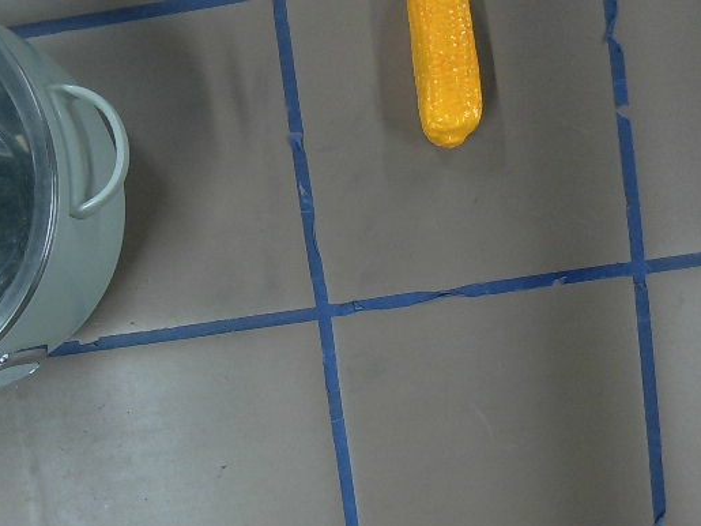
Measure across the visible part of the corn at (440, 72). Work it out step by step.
Actual size ≈ 4.4 cm
Edges: (414, 75), (481, 69)
Size in the image = √((481 − 414)² + (75 − 69)²) = 67 px
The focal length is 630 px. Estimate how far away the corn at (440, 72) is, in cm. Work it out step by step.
Depth = focal length × actual size ÷ size in the image = 630 × 4.4 ÷ 67 = 41.4 cm
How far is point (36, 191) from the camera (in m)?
0.307
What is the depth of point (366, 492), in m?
0.488
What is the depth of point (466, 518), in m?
0.487
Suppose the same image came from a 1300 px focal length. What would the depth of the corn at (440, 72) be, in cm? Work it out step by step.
Depth = focal length × actual size ÷ size in the image = 1300 × 4.4 ÷ 67 = 85.4 cm
